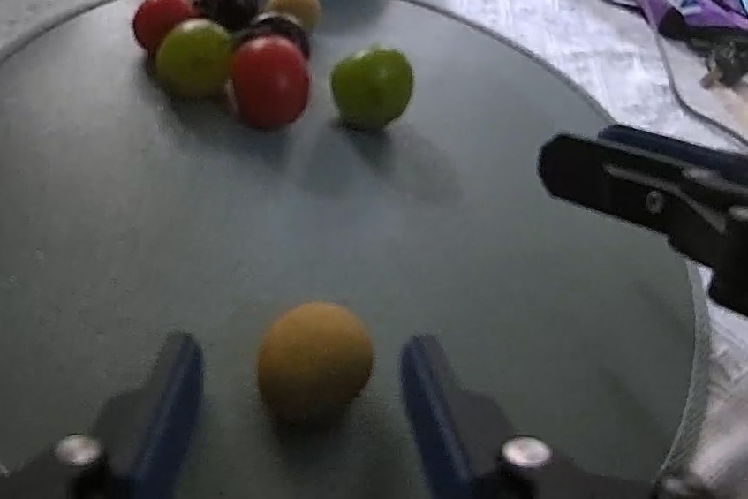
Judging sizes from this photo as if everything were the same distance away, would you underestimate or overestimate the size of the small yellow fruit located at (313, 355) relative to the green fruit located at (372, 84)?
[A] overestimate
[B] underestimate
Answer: A
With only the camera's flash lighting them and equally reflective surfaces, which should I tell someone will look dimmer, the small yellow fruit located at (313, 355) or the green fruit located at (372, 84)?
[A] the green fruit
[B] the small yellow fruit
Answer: A
